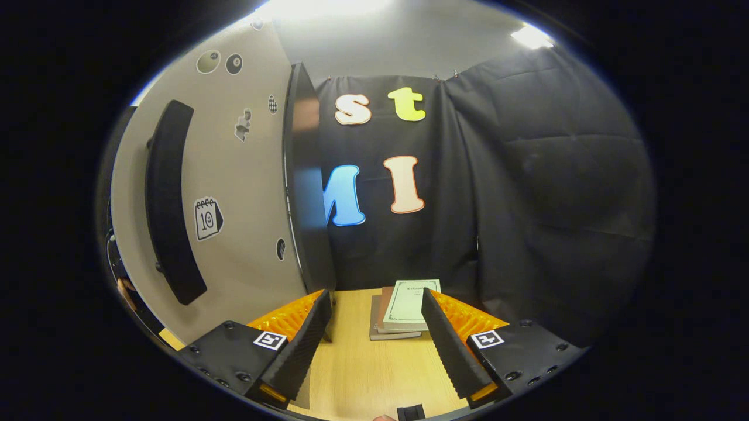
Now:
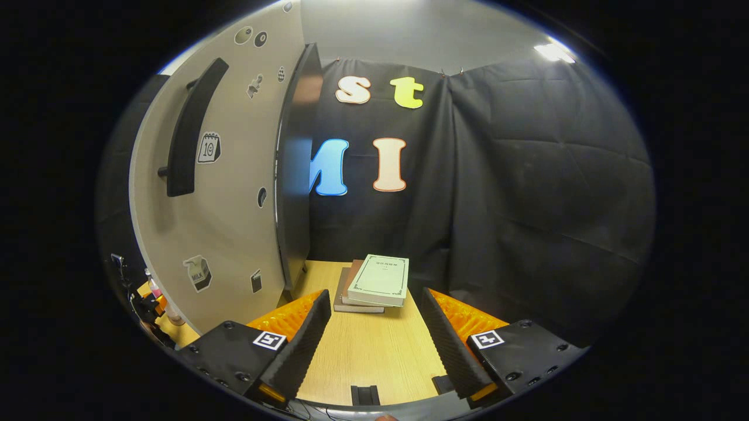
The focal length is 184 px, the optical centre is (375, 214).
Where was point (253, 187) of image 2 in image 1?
[270, 241]
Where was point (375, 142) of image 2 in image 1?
[386, 163]
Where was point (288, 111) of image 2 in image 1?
[290, 143]
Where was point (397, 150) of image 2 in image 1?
[409, 168]
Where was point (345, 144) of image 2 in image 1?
[355, 169]
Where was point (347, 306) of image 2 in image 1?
[384, 334]
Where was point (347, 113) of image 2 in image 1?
[351, 135]
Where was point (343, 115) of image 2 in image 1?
[347, 138]
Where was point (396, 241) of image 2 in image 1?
[423, 261]
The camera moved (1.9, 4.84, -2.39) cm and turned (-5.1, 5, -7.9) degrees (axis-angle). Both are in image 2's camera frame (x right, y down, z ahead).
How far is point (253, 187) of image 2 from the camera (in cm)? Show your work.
Match in image 1: (270, 241)
Lens distortion: too large to triangulate
Depth ≈ 27.3 cm
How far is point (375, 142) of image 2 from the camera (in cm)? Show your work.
Match in image 1: (386, 163)
Lens distortion: too large to triangulate
Depth ≈ 80.7 cm
